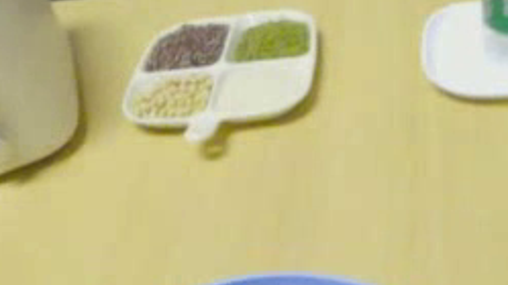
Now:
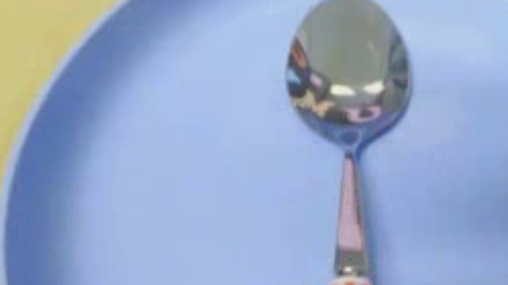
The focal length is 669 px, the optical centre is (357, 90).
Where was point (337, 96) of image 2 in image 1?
out of view
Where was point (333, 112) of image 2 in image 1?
out of view
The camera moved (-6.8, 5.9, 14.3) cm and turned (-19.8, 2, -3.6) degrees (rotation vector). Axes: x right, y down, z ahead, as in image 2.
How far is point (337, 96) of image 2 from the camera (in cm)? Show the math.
In image 1: out of view, so can't triangulate
Estimated depth: about 19.3 cm
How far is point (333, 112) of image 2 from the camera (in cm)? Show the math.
In image 1: out of view, so can't triangulate
Estimated depth: about 19.2 cm
